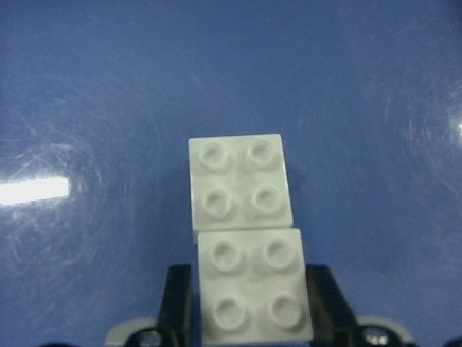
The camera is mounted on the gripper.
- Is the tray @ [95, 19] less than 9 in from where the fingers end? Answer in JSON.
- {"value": true}
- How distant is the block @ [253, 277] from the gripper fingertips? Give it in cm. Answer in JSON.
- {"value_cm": 2.1}
